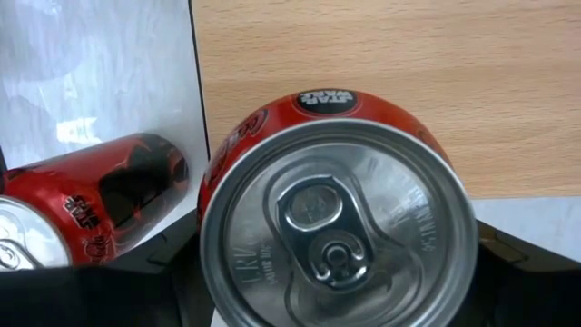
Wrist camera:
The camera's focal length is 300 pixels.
- Depth of the spot at pixel x=244, y=24 from the viewer?
- I'd say 167 mm.
- In this picture, how far from the camera is the spot at pixel x=533, y=31?
- 158 mm from the camera.
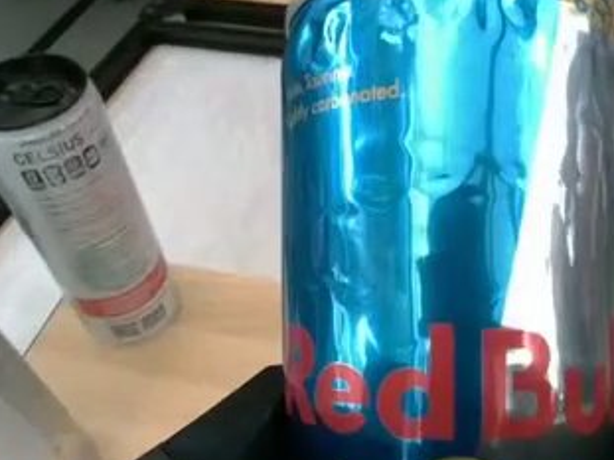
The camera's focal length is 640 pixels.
- Depth of the spot at pixel x=178, y=79 from the viewer?
- I'd say 650 mm.
- In this picture, how far from the camera is the spot at pixel x=101, y=32?
- 2455 mm from the camera.
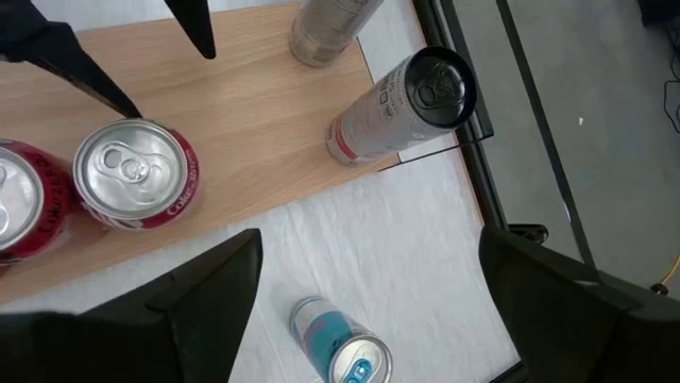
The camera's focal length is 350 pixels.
- Depth of the spot at pixel x=298, y=342 from the viewer?
- I'd say 348 mm.
- In this picture, how far from the camera is the spot at pixel x=675, y=73?
- 2083 mm from the camera.
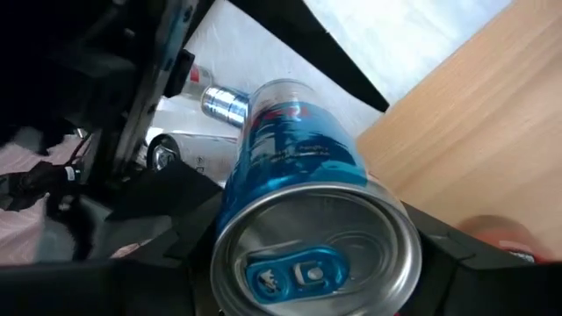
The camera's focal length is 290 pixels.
- Depth of the spot at pixel x=517, y=76 from the viewer?
- I'd say 222 mm.
- In this picture, how far from the camera is the spot at pixel x=456, y=199?
- 247 mm from the camera.
